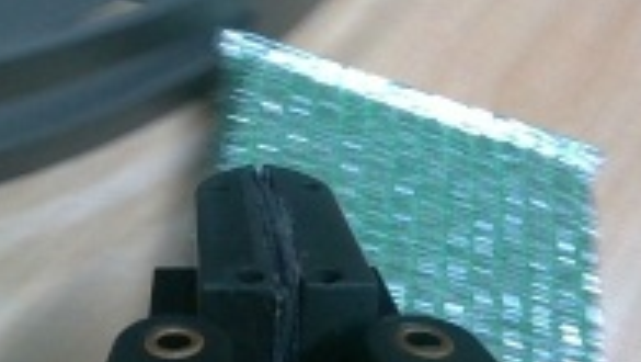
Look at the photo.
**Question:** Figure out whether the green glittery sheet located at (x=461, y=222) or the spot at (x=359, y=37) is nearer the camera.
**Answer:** green glittery sheet located at (x=461, y=222)

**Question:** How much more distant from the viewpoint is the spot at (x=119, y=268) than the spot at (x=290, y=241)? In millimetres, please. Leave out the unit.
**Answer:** 48

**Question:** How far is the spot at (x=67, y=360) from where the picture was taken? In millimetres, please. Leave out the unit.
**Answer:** 127

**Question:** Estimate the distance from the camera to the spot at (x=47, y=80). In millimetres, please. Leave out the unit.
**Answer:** 131

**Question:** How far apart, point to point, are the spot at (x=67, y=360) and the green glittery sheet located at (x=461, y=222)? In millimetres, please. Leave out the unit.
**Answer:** 91

